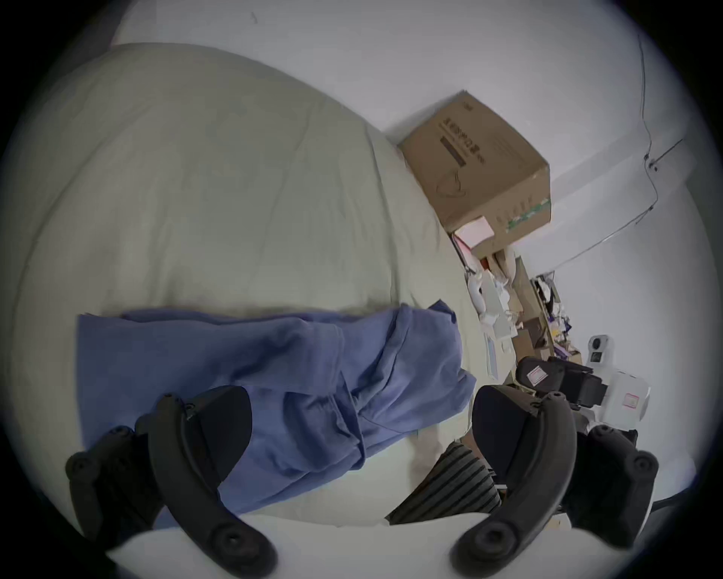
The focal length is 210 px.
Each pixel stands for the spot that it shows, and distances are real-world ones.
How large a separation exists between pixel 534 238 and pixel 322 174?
8.063 feet

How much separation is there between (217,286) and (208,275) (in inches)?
0.51

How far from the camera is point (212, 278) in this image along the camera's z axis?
0.501 ft

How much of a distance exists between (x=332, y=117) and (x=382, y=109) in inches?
17.13

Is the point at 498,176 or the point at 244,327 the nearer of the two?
the point at 244,327

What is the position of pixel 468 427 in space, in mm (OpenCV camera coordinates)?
(216, 279, 343)

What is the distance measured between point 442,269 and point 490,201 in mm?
382

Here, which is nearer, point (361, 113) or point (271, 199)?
point (271, 199)

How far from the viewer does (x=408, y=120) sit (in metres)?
0.84

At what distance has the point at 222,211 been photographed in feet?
0.59

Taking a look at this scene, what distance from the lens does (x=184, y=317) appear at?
12.3cm

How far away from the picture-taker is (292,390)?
0.15m

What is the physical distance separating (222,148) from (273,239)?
0.525ft

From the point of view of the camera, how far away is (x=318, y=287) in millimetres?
230

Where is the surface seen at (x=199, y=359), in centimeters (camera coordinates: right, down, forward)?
(-11.4, 4.8, 11.7)

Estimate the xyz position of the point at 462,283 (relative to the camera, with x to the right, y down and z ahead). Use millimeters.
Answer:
(322, -23, 633)

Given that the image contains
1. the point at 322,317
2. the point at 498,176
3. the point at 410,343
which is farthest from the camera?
the point at 498,176

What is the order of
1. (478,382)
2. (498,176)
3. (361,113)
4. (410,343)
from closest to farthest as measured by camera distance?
(410,343) → (478,382) → (498,176) → (361,113)

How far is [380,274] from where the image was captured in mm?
322

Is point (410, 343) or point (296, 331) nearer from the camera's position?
point (296, 331)

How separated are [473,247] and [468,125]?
580 millimetres

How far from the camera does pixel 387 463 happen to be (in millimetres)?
194

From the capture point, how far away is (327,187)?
321 millimetres
